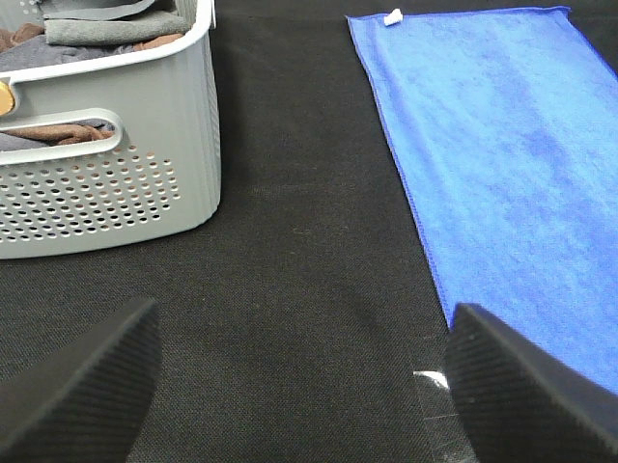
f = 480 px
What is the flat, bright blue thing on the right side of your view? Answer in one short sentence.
It is a blue cloth, probably a towel, spread out flat.

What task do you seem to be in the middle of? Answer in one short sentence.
I seem to be handling laundry, perhaps laying out or folding a towel.

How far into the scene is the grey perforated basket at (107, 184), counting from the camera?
~36.1 centimeters

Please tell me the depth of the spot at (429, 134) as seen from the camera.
~54.5 centimeters

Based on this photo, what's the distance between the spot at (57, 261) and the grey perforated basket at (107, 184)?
~11.1 centimeters

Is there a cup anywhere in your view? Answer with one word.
No

